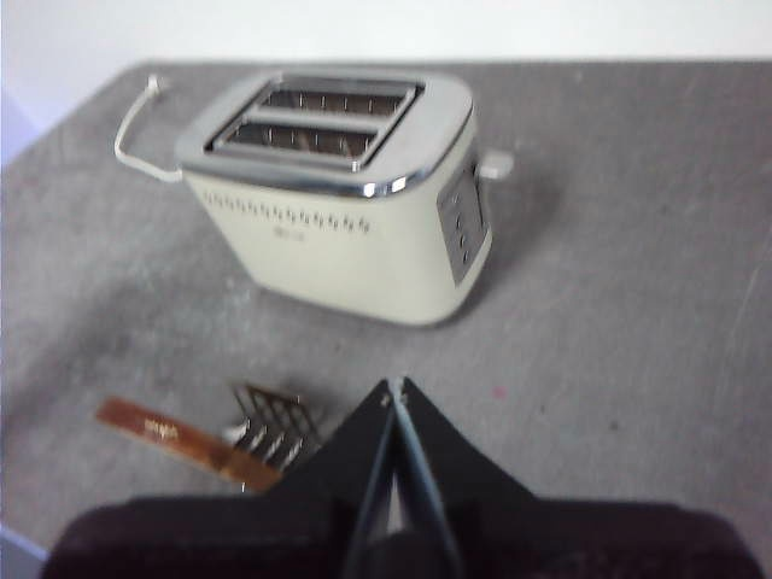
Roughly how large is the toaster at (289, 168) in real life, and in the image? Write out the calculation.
Physical size ~ 27.3 cm
Endpoints: (176, 143), (487, 214)
Size in pixels = sqrt((487 - 176)**2 + (214 - 143)**2) = 319 px
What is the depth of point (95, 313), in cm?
62.1
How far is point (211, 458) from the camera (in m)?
0.329
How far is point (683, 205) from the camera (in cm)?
52.8
